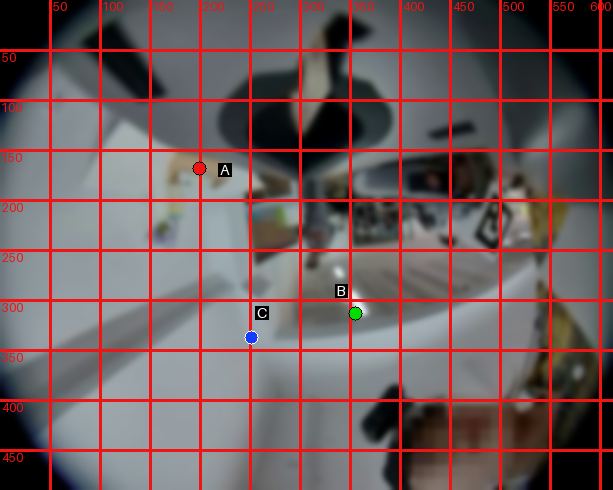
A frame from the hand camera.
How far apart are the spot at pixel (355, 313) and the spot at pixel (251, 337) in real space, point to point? About 2.36 meters.
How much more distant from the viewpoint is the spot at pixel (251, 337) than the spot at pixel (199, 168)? by 0.79 meters
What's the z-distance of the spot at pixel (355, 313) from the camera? The spot at pixel (355, 313) sits about 2.86 meters away.
